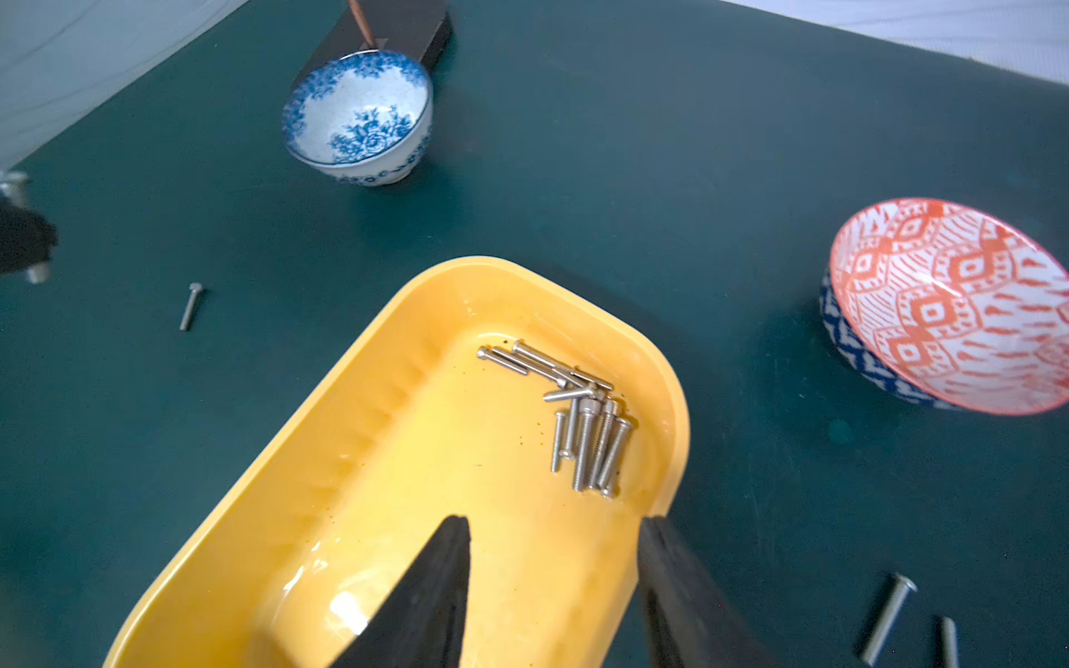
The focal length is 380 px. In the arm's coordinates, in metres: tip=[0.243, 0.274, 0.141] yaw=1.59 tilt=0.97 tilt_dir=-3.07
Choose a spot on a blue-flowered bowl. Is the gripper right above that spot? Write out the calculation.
Blue-flowered bowl: pixel (358, 107)
Spot straight below the gripper: (560, 546)
Error right in the image ≈ -0.174 m
Error up in the image ≈ 0.315 m
Image right, in the arm's axes = (cos(yaw), sin(yaw)) = (cos(1.59), sin(1.59)) = (-0.019, 1.000)
Image up, in the arm's axes = (-sin(yaw), cos(yaw)) = (-1.000, -0.019)
Move = error right × image right + error up × image up = -0.174 × (-0.019, 1.000) + 0.315 × (-1.000, -0.019) = (-0.312, -0.180) m
Goal = tip + move = (0.243, 0.274) + (-0.312, -0.180) = (-0.069, 0.094) m
Distance to move = √((-0.312)² + (-0.180)²) = 0.360 m
Lined up (within 0.02 m)? 0.360 ≥ 0.02, so no
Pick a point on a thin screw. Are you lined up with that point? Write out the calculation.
Thin screw: pixel (195, 286)
Spot straight below the gripper: (560, 546)
Error right in the image ≈ -0.289 m
Error up in the image ≈ 0.166 m
Image right, in the arm's axes = (cos(yaw), sin(yaw)) = (cos(1.59), sin(1.59)) = (-0.019, 1.000)
Image up, in the arm's axes = (-sin(yaw), cos(yaw)) = (-1.000, -0.019)
Move = error right × image right + error up × image up = -0.289 × (-0.019, 1.000) + 0.166 × (-1.000, -0.019) = (-0.161, -0.292) m
Goal = tip + move = (0.243, 0.274) + (-0.161, -0.292) = (0.082, -0.018) m
Distance to move = √((-0.161)² + (-0.292)²) = 0.333 m
Lined up (within 0.02 m)? 0.333 ≥ 0.02, so no
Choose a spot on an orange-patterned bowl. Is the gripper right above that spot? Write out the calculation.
Orange-patterned bowl: pixel (952, 293)
Spot straight below the gripper: (560, 546)
Error right in the image ≈ 0.247 m
Error up in the image ≈ 0.131 m
Image right, in the arm's axes = (cos(yaw), sin(yaw)) = (cos(1.59), sin(1.59)) = (-0.019, 1.000)
Image up, in the arm's axes = (-sin(yaw), cos(yaw)) = (-1.000, -0.019)
Move = error right × image right + error up × image up = 0.247 × (-0.019, 1.000) + 0.131 × (-1.000, -0.019) = (-0.136, 0.245) m
Goal = tip + move = (0.243, 0.274) + (-0.136, 0.245) = (0.107, 0.519) m
Distance to move = √((-0.136)² + 0.245²) = 0.280 m
Lined up (within 0.02 m)? 0.280 ≥ 0.02, so no
